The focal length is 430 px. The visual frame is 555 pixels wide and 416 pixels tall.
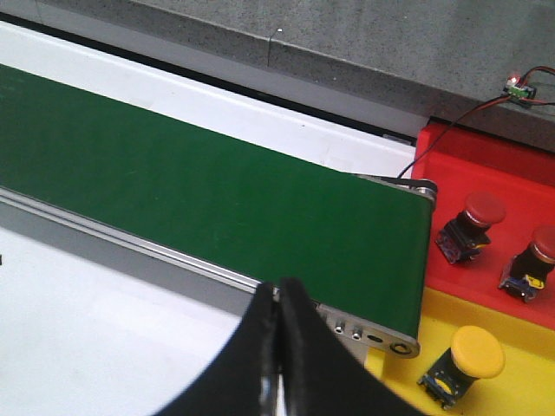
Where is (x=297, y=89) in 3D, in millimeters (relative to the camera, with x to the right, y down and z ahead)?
(32, -148, 583)

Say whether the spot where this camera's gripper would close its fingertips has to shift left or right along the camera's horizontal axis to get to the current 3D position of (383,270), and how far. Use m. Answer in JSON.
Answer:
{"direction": "right", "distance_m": 0.087}

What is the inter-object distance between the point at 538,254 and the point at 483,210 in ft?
0.195

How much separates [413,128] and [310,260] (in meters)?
0.302

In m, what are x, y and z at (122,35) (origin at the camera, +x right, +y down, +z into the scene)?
(-0.218, -0.233, 0.619)

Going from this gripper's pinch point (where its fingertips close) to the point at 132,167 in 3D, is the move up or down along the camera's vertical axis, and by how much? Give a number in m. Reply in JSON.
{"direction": "up", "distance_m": 0.060}

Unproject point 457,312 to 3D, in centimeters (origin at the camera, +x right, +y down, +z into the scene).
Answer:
(16.9, 10.6, 39.8)

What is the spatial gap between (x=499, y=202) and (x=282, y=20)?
13.89 inches

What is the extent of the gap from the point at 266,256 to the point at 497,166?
0.367 metres

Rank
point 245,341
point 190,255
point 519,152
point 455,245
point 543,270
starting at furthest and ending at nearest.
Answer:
1. point 519,152
2. point 455,245
3. point 543,270
4. point 190,255
5. point 245,341

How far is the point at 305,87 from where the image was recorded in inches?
22.67

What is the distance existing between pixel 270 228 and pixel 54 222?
0.616 ft

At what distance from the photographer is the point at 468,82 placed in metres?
0.518

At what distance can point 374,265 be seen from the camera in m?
0.357

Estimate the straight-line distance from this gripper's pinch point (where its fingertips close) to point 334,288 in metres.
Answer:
0.231

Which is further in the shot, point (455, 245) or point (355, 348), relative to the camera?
point (455, 245)

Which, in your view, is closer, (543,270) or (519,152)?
(543,270)

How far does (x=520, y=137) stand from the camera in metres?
0.510

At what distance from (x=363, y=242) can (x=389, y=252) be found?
0.92 inches

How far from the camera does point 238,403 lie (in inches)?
2.47

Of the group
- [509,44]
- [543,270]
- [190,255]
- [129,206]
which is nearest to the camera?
[190,255]

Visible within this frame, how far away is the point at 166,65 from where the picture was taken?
0.631m

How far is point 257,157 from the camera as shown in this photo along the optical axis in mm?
429

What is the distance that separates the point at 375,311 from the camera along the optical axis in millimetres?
329

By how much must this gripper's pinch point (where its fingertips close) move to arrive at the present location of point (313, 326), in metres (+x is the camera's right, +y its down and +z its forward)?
(0.005, -0.006, -0.030)

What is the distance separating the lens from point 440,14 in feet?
2.084

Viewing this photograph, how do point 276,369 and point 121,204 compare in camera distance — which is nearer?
point 276,369
